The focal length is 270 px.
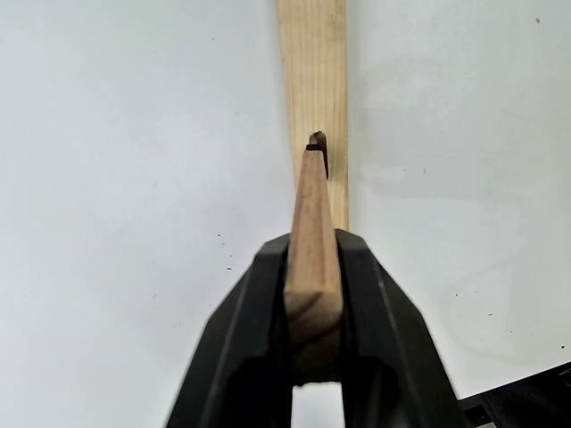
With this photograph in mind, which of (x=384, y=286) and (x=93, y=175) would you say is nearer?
(x=384, y=286)

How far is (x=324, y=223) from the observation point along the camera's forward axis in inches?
3.02

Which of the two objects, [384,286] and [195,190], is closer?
[384,286]

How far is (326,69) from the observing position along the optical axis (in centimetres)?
13.8

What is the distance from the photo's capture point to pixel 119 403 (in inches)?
11.66

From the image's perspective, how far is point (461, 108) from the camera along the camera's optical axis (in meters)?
0.175

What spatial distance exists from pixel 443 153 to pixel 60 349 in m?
0.385

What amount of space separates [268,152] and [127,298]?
182mm

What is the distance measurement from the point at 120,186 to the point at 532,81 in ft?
0.940

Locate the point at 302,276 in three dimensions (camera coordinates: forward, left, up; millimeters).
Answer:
(62, 0, -11)

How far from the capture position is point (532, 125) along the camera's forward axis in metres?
0.179

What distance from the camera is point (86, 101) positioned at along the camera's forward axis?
0.574 ft

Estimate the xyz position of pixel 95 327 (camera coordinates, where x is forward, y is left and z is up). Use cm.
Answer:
(25.3, 19.3, -9.3)

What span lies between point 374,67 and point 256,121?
0.080 metres

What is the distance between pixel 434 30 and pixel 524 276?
201 mm

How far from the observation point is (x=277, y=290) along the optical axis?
64 mm

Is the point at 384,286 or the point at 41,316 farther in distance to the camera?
the point at 41,316

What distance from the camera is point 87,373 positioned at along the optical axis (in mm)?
277

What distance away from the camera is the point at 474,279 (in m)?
0.227

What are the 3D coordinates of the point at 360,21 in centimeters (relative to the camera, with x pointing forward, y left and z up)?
(15.5, -3.4, 11.8)

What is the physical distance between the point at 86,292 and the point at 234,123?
7.86 inches

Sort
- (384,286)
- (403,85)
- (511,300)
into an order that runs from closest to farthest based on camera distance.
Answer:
(384,286), (403,85), (511,300)

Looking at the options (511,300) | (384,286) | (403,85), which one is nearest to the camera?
(384,286)
